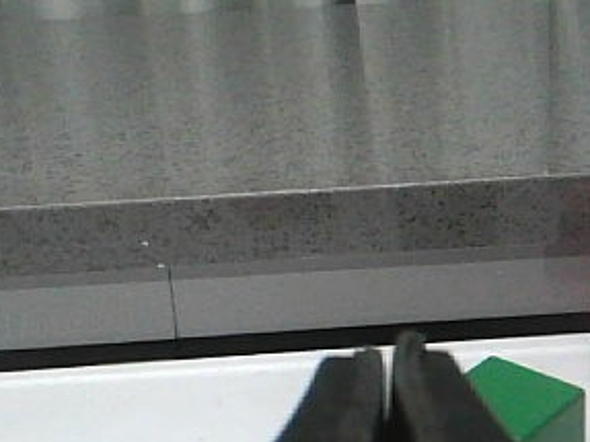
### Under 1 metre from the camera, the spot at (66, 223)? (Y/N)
Y

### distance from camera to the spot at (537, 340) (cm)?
The depth is 55.8 centimetres.

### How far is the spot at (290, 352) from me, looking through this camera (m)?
That's 0.586 metres.

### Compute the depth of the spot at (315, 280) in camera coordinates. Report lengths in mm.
Approximately 563 millimetres.

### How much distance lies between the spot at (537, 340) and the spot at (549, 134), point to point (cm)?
My estimate is 12.4 centimetres.

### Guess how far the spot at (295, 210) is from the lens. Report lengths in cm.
About 53.8 centimetres.

